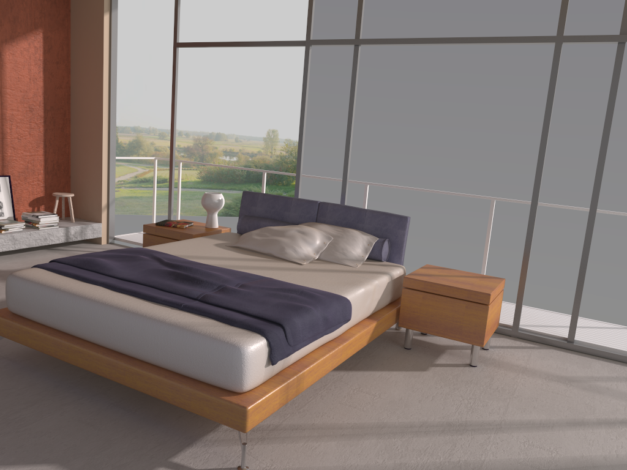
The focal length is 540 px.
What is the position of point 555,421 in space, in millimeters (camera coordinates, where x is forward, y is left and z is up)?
(3164, -1408, -1090)

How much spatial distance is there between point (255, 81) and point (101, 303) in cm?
2221

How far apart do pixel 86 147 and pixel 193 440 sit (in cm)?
502

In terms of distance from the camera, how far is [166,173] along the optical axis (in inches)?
917

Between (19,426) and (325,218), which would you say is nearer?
(19,426)

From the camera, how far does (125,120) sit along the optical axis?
22.3m

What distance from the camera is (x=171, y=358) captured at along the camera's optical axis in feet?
8.75

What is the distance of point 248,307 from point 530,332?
2.74 metres

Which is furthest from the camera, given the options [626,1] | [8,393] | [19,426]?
[626,1]

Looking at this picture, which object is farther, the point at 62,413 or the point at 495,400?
the point at 495,400

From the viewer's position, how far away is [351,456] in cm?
265

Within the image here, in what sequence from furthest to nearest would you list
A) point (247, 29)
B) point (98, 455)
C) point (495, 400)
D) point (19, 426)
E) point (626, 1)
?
point (247, 29)
point (626, 1)
point (495, 400)
point (19, 426)
point (98, 455)

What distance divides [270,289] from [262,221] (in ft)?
5.60

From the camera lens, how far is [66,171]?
681 cm

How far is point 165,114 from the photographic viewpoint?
22796 millimetres

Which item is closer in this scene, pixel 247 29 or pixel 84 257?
pixel 84 257

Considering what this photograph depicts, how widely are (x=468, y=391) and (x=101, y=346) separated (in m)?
2.23

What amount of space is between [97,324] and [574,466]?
2.56m

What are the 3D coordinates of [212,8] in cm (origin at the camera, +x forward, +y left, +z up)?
(2267, 420, 947)

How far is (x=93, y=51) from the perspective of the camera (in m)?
6.42

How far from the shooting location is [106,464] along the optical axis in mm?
2439

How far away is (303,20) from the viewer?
24.2 meters

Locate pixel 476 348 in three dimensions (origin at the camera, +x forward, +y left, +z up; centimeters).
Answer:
(385, -115, -80)
